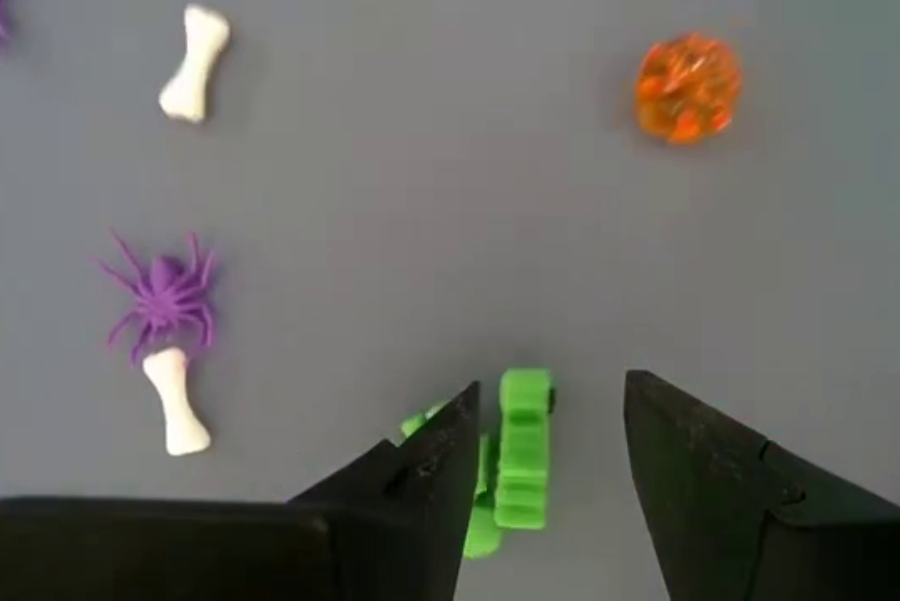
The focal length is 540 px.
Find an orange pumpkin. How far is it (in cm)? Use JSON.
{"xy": [686, 87], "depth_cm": 12.2}
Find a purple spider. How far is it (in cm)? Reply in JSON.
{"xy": [159, 295], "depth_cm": 12.6}
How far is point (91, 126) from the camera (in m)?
0.129
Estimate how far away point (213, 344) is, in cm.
13.1
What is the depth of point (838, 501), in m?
0.058
